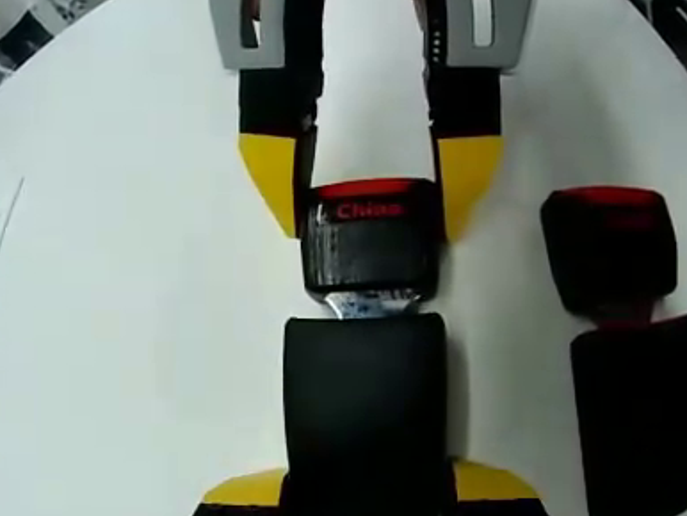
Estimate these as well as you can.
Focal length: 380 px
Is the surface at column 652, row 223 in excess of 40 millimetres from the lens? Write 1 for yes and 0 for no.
1
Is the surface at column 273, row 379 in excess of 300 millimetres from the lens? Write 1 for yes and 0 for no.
0
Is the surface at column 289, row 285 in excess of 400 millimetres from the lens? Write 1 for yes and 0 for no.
0
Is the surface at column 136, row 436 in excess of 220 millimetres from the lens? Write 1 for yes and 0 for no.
0
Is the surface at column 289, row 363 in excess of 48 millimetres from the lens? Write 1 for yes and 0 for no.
1
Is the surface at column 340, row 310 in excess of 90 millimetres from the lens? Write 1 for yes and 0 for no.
1
